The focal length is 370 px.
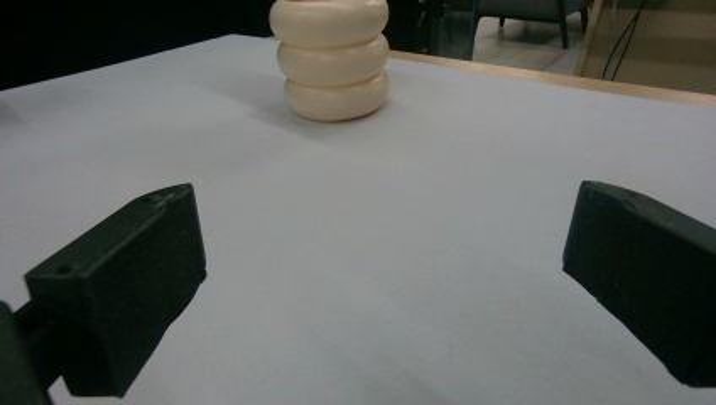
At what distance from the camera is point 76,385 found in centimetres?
6.1

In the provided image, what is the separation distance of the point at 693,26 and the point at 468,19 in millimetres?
975

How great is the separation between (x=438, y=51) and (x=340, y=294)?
1.637 m

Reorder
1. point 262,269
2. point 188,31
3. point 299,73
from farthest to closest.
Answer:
point 188,31 → point 299,73 → point 262,269

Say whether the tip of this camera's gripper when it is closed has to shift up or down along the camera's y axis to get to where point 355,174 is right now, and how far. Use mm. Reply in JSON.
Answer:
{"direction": "up", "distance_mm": 29}

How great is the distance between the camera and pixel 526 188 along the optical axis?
0.237m

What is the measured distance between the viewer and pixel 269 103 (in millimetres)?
387

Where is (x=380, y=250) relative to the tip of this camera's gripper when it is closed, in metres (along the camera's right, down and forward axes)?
(0.004, 0.017, 0.088)

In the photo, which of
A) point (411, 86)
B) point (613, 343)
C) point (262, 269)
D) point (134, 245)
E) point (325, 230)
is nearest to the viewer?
point (134, 245)

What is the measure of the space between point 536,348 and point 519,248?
5.9 centimetres

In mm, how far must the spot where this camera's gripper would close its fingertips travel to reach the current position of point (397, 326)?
68

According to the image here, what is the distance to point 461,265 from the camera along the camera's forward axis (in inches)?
7.36

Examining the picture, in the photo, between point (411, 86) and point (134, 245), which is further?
point (411, 86)

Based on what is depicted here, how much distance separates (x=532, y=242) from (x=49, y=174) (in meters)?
0.357

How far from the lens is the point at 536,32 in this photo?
3.275 meters

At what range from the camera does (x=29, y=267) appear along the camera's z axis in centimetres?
20.7

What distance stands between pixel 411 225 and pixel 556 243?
0.078 meters

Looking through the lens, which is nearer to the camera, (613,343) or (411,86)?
(613,343)

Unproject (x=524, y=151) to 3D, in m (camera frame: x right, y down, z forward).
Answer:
(0.127, -0.040, 0.275)

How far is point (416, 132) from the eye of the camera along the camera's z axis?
0.312m

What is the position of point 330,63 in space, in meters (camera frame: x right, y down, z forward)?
(-0.022, -0.115, 0.300)

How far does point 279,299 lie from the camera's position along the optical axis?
0.582 ft

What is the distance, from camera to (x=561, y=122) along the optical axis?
30.9 centimetres

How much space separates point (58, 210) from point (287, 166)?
16.0cm

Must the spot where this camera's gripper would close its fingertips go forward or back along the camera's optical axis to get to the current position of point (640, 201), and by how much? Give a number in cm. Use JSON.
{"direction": "back", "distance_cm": 4.1}

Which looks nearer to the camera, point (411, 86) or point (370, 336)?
point (370, 336)

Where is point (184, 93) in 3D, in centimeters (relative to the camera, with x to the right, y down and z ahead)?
(-20.2, -13.0, 43.0)
